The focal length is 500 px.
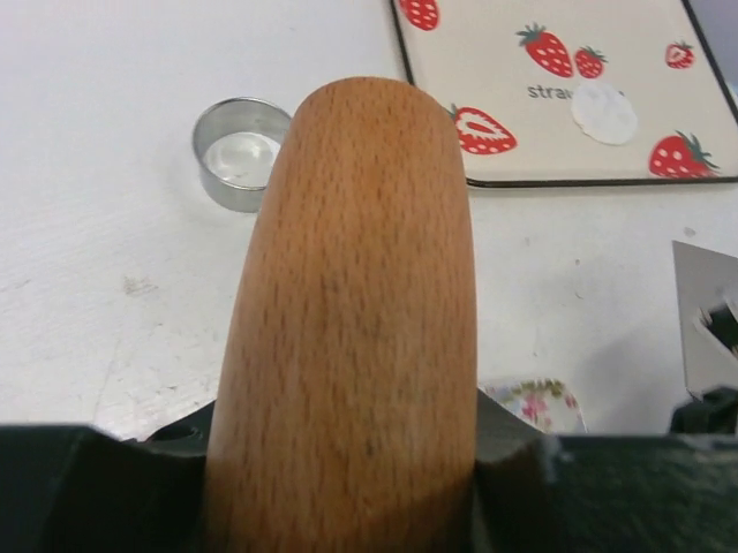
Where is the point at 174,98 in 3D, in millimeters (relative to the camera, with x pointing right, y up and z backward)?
(-139, 128, -364)

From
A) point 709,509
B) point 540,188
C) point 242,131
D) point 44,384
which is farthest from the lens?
point 540,188

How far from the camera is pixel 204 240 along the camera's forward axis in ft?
1.09

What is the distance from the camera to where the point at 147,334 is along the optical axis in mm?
304

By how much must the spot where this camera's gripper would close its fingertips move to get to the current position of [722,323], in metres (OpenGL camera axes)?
(0.167, -0.003, -0.079)

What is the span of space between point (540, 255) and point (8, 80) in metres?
0.40

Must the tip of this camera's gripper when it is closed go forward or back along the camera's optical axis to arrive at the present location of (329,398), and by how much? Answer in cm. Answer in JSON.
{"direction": "back", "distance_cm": 9.4}

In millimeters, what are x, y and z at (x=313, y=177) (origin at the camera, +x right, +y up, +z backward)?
(-8, 14, -72)

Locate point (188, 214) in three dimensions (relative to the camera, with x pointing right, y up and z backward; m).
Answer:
(-0.120, 0.041, -0.337)

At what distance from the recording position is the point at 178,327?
0.31 meters

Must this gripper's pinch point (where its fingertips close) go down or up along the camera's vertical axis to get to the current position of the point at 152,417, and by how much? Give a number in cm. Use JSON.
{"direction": "down", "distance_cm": 6.2}

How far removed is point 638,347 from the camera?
383mm

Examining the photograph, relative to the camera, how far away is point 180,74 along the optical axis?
1.222 feet

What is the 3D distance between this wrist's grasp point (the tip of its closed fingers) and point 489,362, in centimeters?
22.2

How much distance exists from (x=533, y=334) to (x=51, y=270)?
0.32 m

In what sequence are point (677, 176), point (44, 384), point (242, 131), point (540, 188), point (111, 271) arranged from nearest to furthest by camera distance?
point (44, 384)
point (111, 271)
point (242, 131)
point (540, 188)
point (677, 176)

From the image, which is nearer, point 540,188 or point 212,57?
point 212,57

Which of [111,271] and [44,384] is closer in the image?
[44,384]

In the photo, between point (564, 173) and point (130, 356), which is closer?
point (130, 356)

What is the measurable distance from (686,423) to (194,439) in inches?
9.95

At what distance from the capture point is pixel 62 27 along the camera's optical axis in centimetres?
36.4

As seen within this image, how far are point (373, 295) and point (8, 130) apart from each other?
0.37m

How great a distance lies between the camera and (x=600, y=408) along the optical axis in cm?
35.7

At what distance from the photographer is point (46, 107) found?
13.37 inches

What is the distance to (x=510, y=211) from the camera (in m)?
0.40

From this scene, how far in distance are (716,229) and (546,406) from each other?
26.0 centimetres

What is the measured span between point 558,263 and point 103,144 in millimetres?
343
